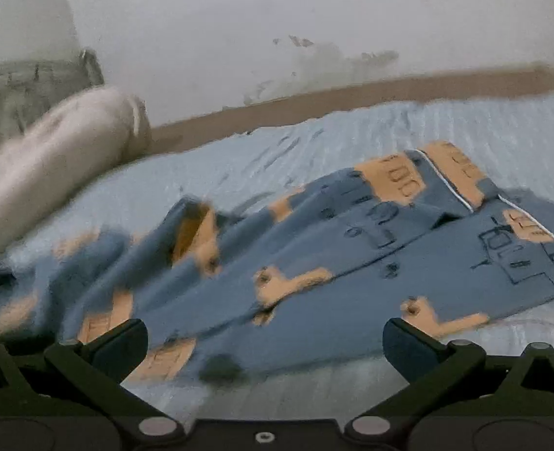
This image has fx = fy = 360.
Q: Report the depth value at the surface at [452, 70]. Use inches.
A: 44.2 in
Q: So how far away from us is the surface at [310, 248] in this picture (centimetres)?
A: 25.2 cm
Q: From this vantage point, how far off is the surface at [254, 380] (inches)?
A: 6.2 in
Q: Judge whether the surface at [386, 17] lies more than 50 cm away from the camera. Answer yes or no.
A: yes
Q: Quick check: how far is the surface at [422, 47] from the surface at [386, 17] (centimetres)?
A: 16.7 cm
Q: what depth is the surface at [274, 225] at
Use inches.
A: 11.0 in
